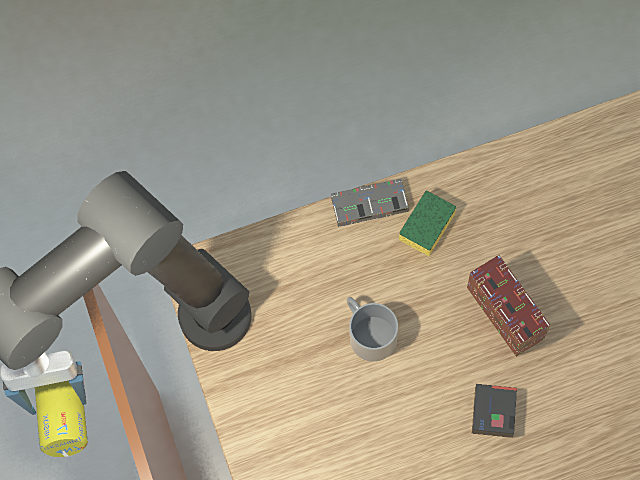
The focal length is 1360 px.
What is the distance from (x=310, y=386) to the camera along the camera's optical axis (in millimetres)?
2483

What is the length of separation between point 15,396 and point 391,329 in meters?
0.721

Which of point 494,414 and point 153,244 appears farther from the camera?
point 494,414

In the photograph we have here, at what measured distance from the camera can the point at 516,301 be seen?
2.438 meters

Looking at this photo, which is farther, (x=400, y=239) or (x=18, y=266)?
(x=18, y=266)

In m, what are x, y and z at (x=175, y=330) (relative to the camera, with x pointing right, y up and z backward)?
(-0.366, -0.229, -3.448)

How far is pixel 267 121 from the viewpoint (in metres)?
3.651

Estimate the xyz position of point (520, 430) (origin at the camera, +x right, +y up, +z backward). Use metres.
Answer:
(0.360, -0.342, -2.442)

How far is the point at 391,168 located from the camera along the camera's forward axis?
3590mm

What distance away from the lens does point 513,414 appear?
2.422m

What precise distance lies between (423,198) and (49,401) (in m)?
0.805

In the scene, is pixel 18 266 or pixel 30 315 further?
pixel 18 266

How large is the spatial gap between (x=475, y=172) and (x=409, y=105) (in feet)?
3.467

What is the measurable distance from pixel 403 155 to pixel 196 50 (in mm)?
648

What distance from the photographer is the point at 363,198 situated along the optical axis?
101.89 inches

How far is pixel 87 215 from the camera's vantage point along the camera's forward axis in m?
1.912

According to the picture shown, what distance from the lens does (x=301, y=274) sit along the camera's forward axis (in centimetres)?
256.2

